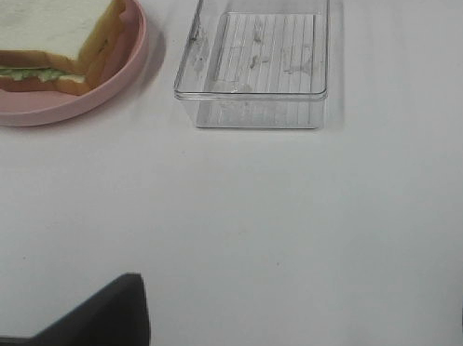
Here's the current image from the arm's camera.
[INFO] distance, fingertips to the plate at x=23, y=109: 43 centimeters.
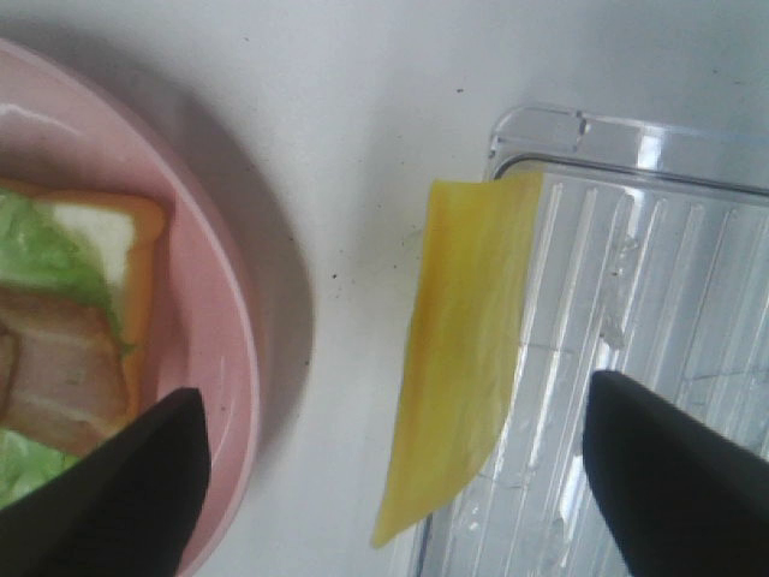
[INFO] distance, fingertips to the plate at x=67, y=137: 14 centimeters.
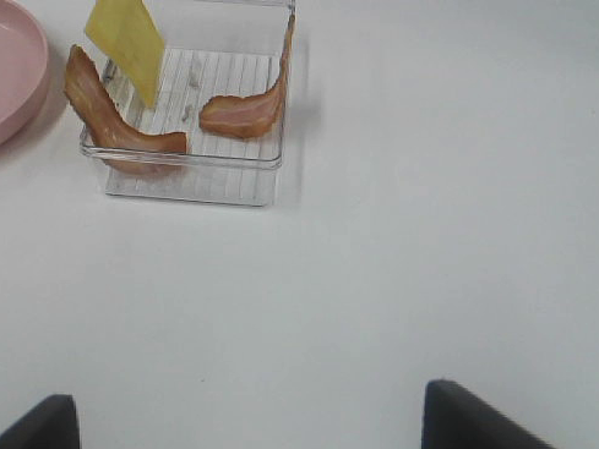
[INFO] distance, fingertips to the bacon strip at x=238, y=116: 37 centimeters.
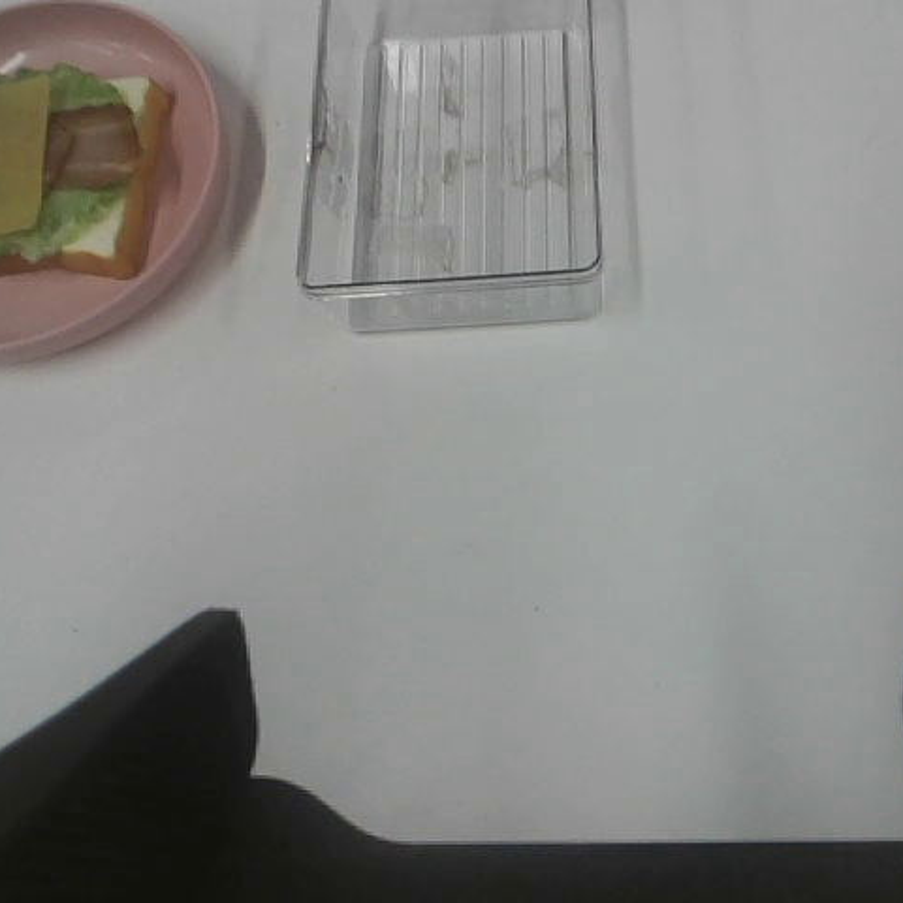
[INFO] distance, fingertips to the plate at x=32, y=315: 43 centimeters.
